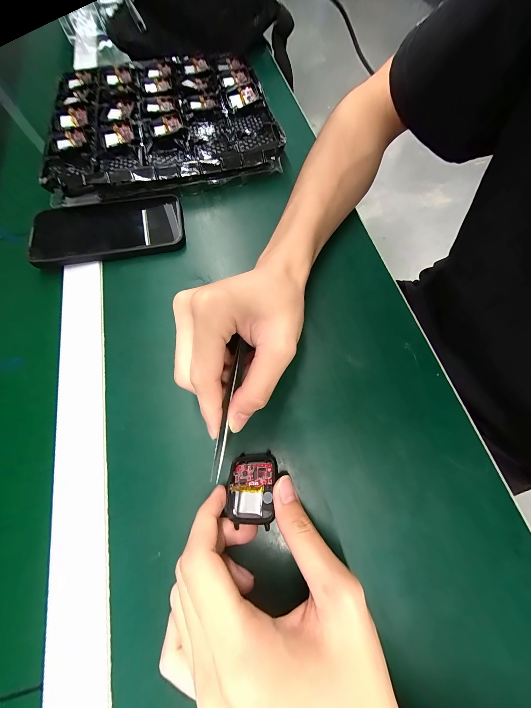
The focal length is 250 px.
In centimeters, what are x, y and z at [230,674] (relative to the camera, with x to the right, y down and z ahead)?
(-1.5, 13.6, 10.6)

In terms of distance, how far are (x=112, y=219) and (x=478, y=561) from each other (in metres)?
0.46

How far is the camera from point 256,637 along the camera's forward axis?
11.3 cm

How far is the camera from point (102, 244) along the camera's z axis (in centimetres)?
27.2

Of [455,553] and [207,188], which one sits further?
[207,188]

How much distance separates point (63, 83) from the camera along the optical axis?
0.37 m

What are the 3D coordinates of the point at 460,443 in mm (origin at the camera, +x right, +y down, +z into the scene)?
(157, 72, 200)

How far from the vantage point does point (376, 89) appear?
0.26 m

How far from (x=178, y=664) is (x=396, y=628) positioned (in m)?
0.13

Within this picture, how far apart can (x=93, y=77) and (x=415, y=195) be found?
135.1 centimetres

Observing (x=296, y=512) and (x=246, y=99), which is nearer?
(x=296, y=512)

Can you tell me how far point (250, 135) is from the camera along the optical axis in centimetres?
31.4

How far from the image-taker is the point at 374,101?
0.843ft

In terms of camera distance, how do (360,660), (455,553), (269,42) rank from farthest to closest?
(269,42)
(455,553)
(360,660)

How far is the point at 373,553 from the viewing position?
17.4 centimetres

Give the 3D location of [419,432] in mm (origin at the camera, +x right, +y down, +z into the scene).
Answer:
(125, 63, 202)

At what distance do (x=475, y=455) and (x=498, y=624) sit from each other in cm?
10.4

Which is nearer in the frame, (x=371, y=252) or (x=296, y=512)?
(x=296, y=512)

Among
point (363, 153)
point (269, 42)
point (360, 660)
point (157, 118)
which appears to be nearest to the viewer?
point (360, 660)

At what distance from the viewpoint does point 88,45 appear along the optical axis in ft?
1.54

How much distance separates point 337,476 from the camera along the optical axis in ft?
0.62

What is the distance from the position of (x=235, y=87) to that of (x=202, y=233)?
9.72 inches

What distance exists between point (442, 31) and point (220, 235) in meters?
0.27
